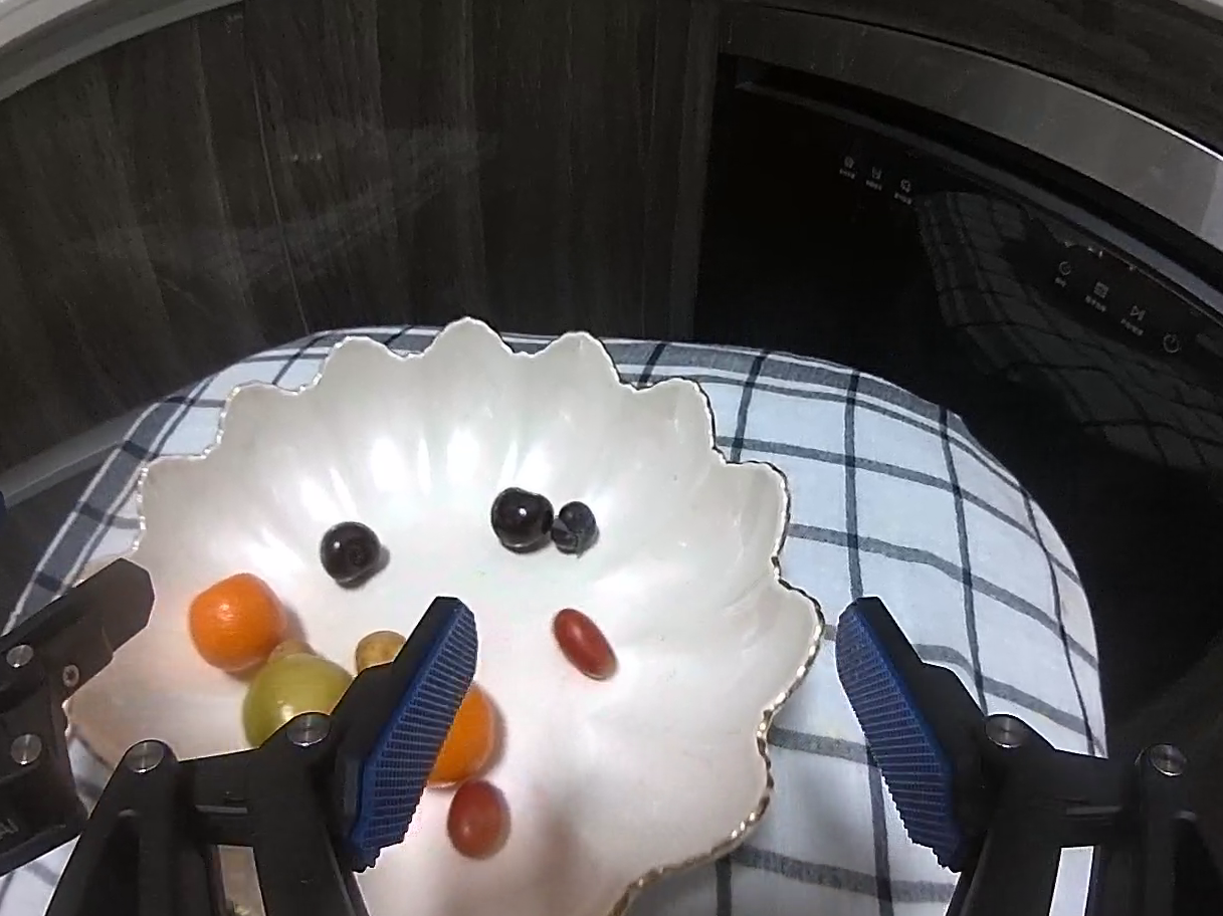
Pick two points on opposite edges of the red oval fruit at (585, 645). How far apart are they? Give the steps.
Real size ~ 3.2 cm
Edge pixels: (558, 613), (610, 676)
Apparent size = sqrt((610 - 558)**2 + (676 - 613)**2) = 82 px
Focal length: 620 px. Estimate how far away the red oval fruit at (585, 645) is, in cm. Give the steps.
Distance from the camera = focal length * real size / apparent size = 620 * 3.2 / 82 = 24.2 cm
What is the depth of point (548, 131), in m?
0.506
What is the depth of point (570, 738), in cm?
21.0
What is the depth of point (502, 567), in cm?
27.0
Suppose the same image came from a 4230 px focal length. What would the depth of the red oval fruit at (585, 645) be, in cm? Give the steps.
Distance from the camera = focal length * real size / apparent size = 4230 * 3.2 / 82 = 165.1 cm
